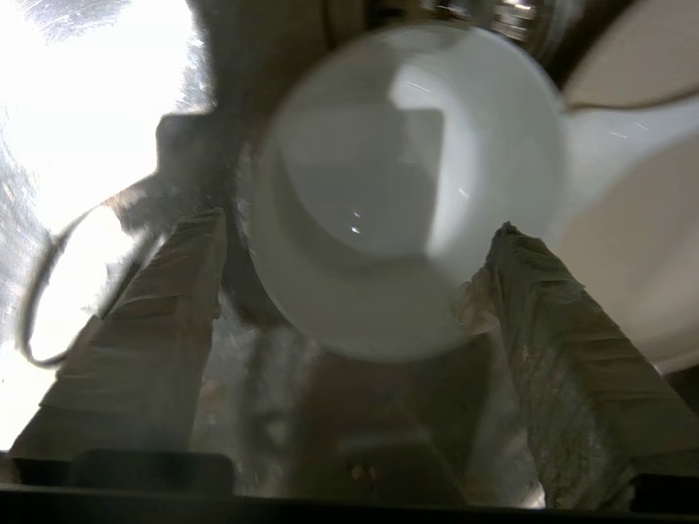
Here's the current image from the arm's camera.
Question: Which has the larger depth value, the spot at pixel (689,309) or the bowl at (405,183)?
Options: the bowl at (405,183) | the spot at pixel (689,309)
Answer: the spot at pixel (689,309)

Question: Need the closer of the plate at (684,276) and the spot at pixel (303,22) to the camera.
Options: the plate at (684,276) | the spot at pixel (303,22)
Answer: the spot at pixel (303,22)

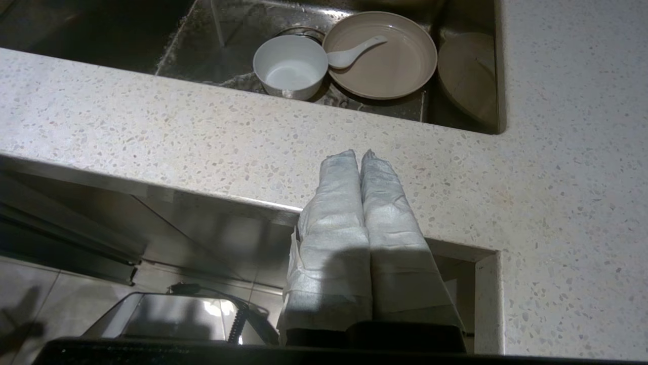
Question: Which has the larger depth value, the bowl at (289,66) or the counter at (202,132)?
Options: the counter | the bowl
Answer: the bowl

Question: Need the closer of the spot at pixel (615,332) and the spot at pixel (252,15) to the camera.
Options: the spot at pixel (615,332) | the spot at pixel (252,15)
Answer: the spot at pixel (615,332)

